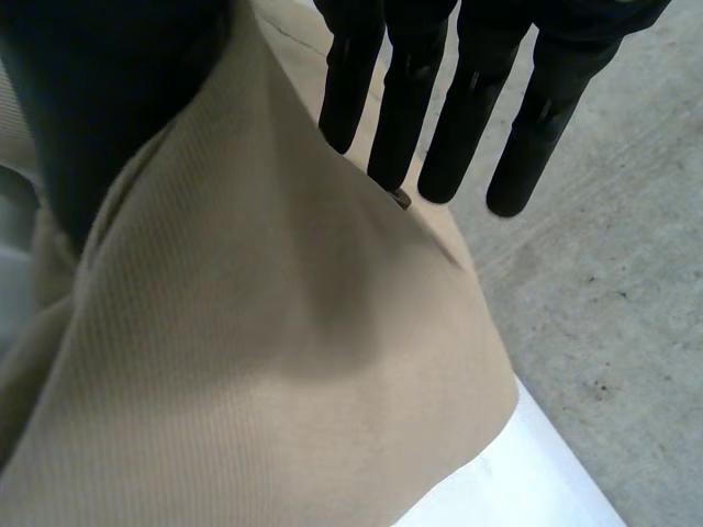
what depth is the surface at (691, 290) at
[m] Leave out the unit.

0.502

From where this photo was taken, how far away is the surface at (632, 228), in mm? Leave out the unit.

543

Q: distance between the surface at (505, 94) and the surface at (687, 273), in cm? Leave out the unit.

34.7

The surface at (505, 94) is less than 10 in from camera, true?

no

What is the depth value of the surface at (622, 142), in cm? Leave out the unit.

56.7

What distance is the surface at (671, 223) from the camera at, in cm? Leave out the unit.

52.4

